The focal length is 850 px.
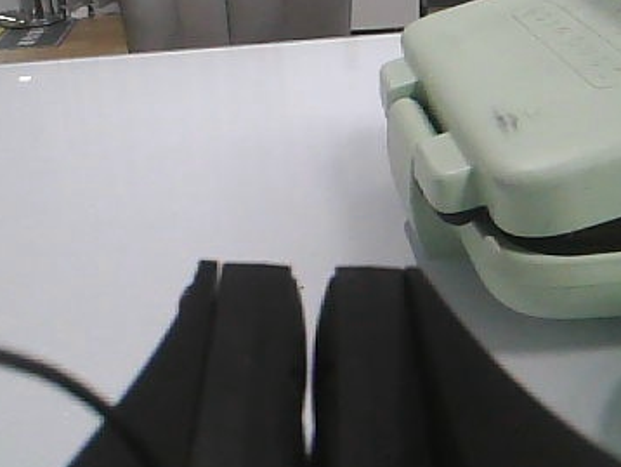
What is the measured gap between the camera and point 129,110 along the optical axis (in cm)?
73.6

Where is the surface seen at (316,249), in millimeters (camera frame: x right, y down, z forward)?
(4, 9, 515)

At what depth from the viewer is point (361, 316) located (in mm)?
106

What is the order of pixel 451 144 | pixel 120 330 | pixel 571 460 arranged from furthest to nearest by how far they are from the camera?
pixel 120 330
pixel 451 144
pixel 571 460

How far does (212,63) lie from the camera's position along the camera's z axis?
84.2cm

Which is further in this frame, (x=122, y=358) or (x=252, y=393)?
(x=122, y=358)

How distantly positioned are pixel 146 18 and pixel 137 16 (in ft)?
0.054

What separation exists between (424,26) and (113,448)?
0.498 metres

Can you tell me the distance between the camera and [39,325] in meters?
0.461

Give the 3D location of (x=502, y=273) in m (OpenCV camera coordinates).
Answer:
(0.087, 0.018, 0.391)

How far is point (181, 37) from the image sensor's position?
1.663 meters

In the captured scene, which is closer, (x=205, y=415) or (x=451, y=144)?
(x=205, y=415)

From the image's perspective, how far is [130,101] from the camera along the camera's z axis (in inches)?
29.64

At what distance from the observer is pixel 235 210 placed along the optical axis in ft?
1.845

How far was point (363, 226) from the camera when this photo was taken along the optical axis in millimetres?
534

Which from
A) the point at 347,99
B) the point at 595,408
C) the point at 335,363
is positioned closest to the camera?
the point at 335,363

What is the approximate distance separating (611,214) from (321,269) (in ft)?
0.583

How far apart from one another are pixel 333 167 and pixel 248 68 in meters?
0.247

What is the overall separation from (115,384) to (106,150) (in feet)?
0.951

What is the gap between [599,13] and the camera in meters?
0.473

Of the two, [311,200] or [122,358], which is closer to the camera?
[122,358]

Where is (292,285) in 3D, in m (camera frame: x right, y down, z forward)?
(-0.002, 0.007, 0.111)

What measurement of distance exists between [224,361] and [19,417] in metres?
0.336
